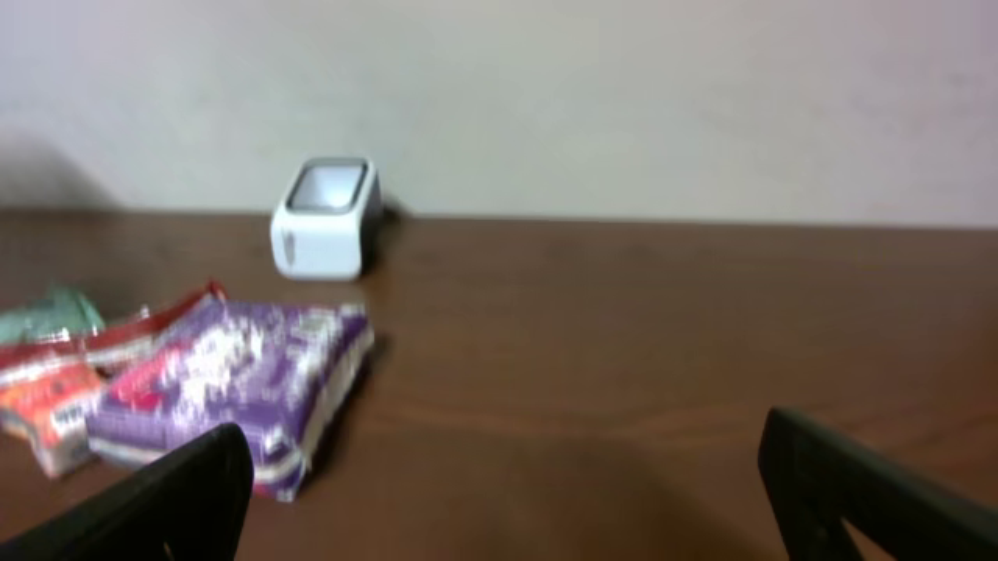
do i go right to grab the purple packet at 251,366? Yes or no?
no
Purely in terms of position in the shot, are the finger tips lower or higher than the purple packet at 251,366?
In the shot, the finger tips appear lower than the purple packet at 251,366.
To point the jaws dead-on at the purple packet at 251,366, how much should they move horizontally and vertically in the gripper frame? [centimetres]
To center the purple packet at 251,366 on the tool axis, the gripper moves 14 centimetres left and 10 centimetres down.
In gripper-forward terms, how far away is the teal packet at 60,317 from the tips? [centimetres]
Only counting the approach direction, the teal packet at 60,317 is forward of the fingertip plane by 26 centimetres.
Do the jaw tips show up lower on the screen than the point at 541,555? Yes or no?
No.
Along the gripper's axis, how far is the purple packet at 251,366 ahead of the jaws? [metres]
For the fingertips to be even with the purple packet at 251,366, the arm must advance 0.17 metres.
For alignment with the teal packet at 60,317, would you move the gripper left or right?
In the photo, the teal packet at 60,317 is found to the left of the gripper.
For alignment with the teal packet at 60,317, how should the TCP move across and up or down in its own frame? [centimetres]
To center the teal packet at 60,317 on the tool axis, the gripper moves 33 centimetres left and 11 centimetres down.
